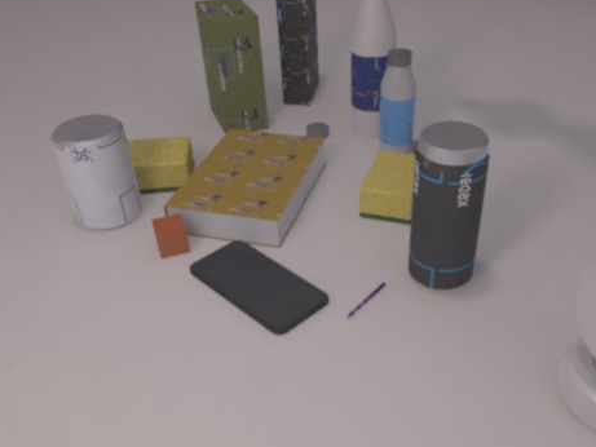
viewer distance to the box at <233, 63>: 33.9 inches
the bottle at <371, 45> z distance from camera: 32.1 inches
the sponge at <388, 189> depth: 27.6 inches
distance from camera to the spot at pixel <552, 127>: 35.0 inches
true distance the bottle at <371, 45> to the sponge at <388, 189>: 8.6 inches
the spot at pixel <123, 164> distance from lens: 27.8 inches
